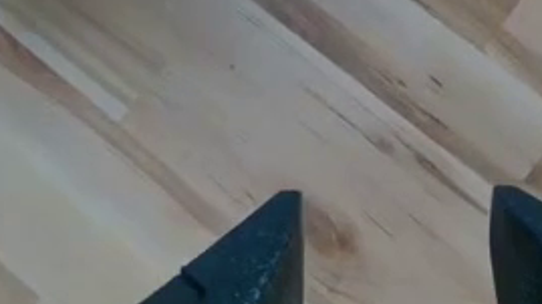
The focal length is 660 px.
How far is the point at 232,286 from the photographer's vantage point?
0.237 ft

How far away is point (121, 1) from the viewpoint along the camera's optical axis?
324 millimetres

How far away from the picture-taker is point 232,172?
31.5cm

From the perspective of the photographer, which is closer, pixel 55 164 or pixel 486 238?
pixel 486 238

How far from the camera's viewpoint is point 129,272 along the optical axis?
33.1 centimetres

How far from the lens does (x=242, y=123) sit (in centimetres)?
31.2

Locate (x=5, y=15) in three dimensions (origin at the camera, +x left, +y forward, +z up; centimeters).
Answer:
(13.4, 34.0, 7.0)

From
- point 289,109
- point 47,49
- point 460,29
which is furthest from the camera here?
point 47,49

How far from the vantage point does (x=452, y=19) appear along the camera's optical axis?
28.4cm

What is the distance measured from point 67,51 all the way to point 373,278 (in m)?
0.19

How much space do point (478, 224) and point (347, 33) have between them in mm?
105

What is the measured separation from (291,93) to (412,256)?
0.09 meters

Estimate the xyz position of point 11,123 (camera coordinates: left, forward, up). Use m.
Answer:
(0.130, 0.343, 0.015)

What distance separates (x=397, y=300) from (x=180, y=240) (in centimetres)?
10.7

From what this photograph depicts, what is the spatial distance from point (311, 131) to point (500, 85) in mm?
88

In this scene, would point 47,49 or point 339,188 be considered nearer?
point 339,188

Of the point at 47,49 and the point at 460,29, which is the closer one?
the point at 460,29

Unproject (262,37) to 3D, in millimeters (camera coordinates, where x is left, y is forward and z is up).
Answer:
(3, 307, 54)

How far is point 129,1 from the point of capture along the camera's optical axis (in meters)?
0.32

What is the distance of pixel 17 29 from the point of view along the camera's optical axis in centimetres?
33.9

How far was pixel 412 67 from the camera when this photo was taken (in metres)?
0.29

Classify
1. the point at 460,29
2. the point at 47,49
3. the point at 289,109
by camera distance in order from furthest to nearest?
1. the point at 47,49
2. the point at 289,109
3. the point at 460,29

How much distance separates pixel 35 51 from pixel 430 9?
0.645 ft
